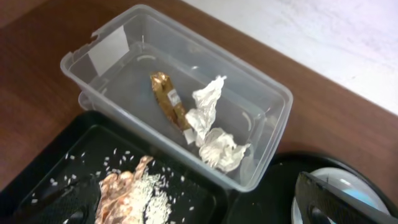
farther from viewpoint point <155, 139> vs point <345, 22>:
Point <345, 22>
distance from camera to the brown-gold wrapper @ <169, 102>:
37cm
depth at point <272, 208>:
34cm
